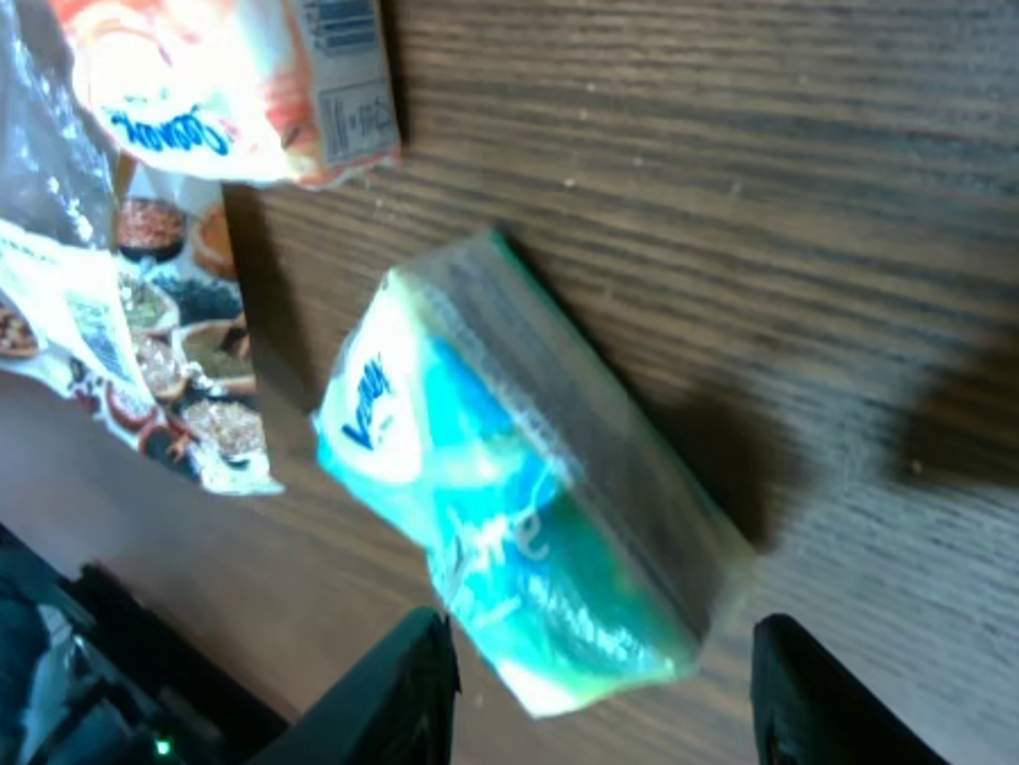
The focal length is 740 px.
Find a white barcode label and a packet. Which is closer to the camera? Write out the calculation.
White barcode label: at (55, 279), depth: about 16.1 cm
Packet: at (487, 437), depth: about 10.7 cm
Compare the depths: 10.7 < 16.1
Closer to the camera: packet
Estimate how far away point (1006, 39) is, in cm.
7.5
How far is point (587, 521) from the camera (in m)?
0.11
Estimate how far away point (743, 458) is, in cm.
11.8
